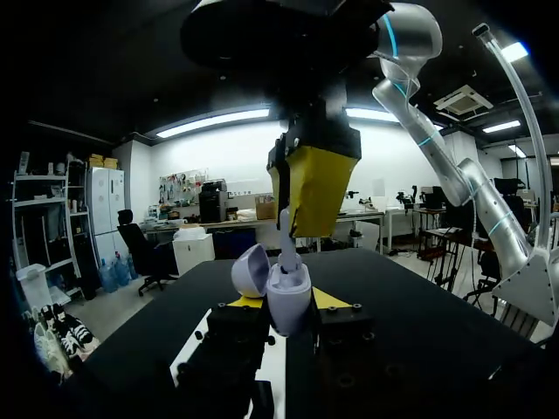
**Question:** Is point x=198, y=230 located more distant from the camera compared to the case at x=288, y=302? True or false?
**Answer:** True

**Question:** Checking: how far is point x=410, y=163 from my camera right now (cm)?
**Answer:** ~310.5 centimetres

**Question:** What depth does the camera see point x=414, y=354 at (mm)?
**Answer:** ~159 millimetres

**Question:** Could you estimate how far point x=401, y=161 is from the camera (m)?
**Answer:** ~3.100 metres

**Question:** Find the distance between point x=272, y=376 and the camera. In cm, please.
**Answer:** ~16.2 centimetres

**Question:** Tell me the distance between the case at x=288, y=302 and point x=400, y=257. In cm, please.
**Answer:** ~310.2 centimetres

